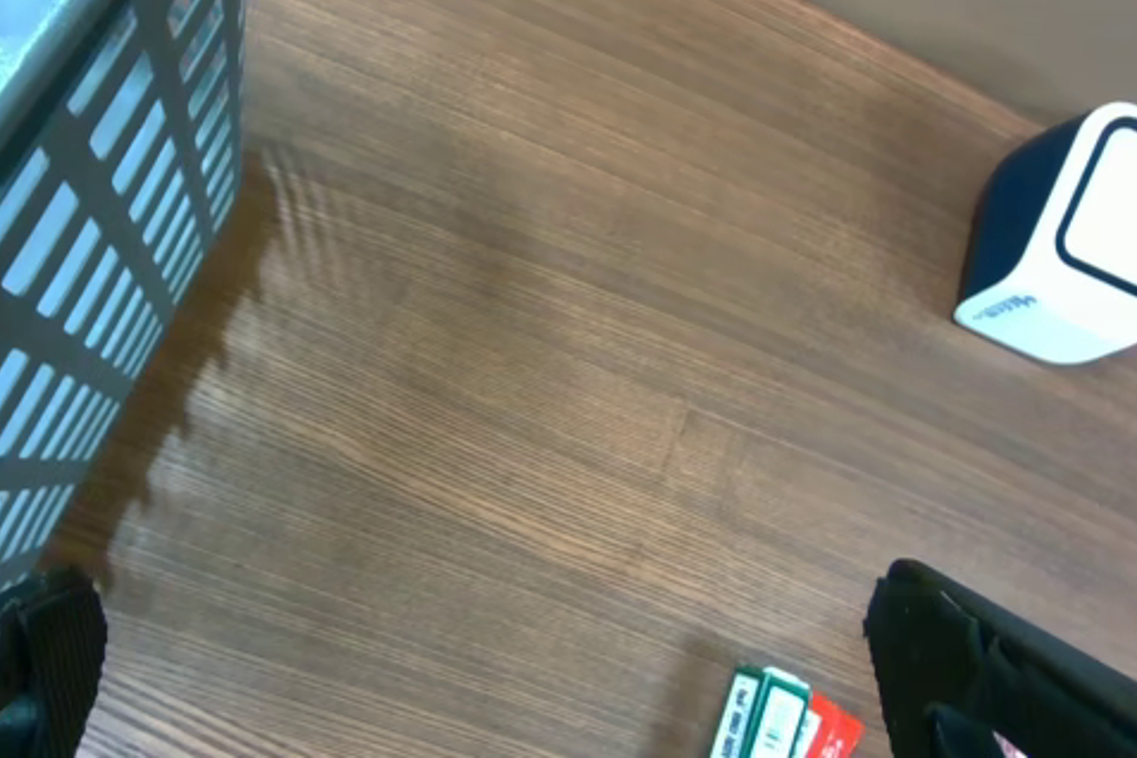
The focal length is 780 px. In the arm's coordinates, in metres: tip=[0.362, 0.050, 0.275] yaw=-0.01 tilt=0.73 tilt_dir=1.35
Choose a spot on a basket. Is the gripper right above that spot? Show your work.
Basket: pixel (10, 258)
Spot straight below the gripper: (376, 548)
Offset right in the image ≈ -0.083 m
Offset up in the image ≈ 0.058 m
Image right, in the arm's axes = (cos(yaw), sin(yaw)) = (cos(-0.01), sin(-0.01)) = (1.000, -0.010)
Image up, in the arm's axes = (-sin(yaw), cos(yaw)) = (0.010, 1.000)
Move = offset right × image right + offset up × image up = -0.083 × (1.000, -0.010) + 0.058 × (0.010, 1.000) = (-0.082, 0.059) m
New position = tip + move = (0.362, 0.050) + (-0.082, 0.059) = (0.280, 0.109) m
Length of the move = √((-0.082)² + 0.059²) = 0.101 m
Lined up (within 0.02 m)? 0.101 ≥ 0.02, so no
